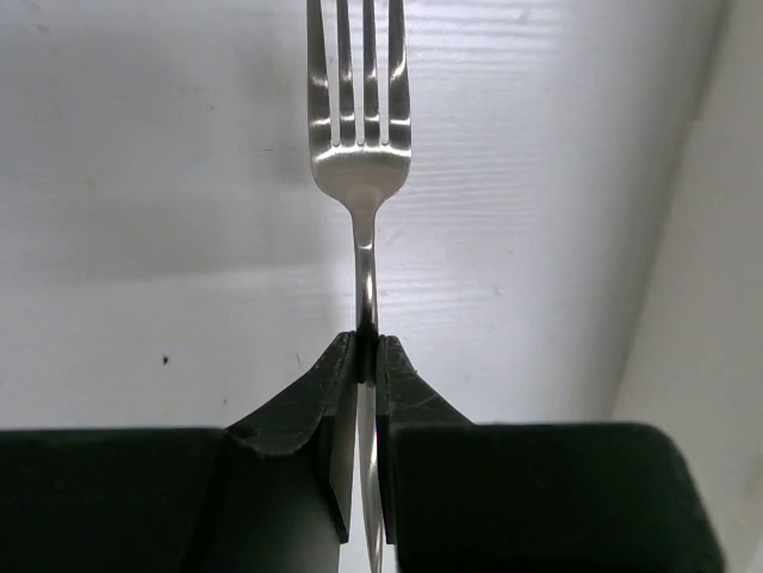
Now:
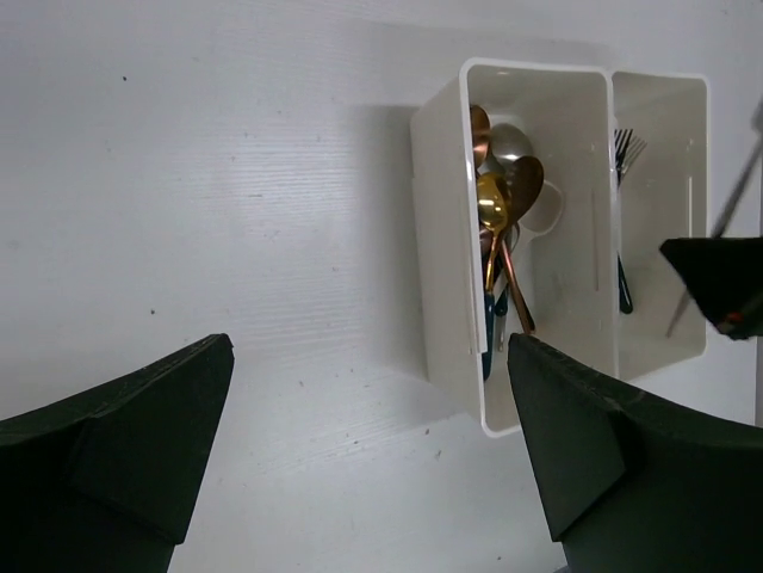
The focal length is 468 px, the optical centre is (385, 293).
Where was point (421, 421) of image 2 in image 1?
hidden
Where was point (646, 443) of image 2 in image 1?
on the gripper
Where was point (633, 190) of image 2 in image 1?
out of view
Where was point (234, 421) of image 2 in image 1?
hidden
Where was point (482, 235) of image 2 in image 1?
out of view
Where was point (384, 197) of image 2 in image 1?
[619, 157]
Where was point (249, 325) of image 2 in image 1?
hidden
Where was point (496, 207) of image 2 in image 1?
out of view
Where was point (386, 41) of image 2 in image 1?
out of view
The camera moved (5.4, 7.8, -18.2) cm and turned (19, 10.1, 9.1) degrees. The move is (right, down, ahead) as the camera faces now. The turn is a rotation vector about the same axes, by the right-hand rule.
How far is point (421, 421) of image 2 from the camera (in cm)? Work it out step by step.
Match in image 1: hidden, so can't triangulate
Depth: about 42.0 cm
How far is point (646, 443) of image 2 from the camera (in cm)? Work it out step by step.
Match in image 1: it moves with the camera, so can't triangulate
Depth: about 7.1 cm
